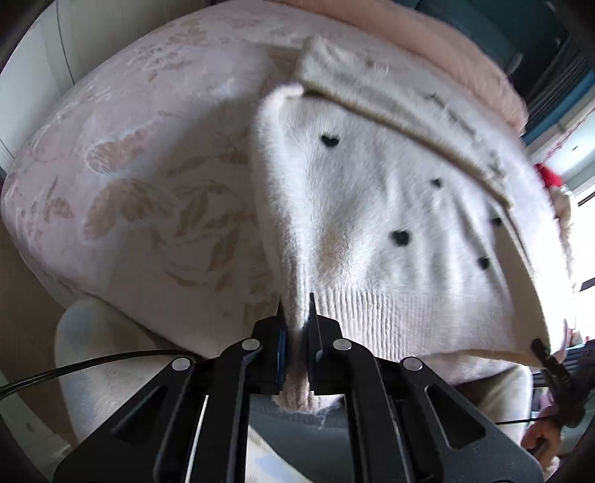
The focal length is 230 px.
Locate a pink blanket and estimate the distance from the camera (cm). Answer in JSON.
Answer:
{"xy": [148, 185], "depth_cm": 15.7}

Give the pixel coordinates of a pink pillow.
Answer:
(464, 74)

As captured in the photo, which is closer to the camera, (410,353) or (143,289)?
(143,289)

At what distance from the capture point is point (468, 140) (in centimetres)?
35.5

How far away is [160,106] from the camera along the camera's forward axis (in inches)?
7.43

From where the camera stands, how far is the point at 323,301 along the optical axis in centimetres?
16.4

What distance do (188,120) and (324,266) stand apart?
0.197 meters

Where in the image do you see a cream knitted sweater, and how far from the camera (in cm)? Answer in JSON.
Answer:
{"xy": [372, 207], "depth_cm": 19.7}

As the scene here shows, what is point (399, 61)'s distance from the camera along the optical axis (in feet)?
1.582

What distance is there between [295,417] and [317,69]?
441mm

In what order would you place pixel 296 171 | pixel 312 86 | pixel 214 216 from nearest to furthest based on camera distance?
pixel 214 216 → pixel 296 171 → pixel 312 86

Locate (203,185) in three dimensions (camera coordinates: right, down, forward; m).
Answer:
(-0.077, -0.048, 0.173)

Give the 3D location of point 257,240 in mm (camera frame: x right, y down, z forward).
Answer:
(-29, -2, 166)

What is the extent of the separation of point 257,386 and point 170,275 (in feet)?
0.362

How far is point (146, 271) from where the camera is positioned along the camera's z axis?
137 millimetres

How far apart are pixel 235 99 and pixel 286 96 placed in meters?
0.061

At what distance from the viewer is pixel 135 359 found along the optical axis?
119 millimetres

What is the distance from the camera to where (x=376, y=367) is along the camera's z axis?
6.3 cm

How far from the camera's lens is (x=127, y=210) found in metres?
0.145

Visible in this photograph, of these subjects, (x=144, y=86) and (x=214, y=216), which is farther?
(x=144, y=86)
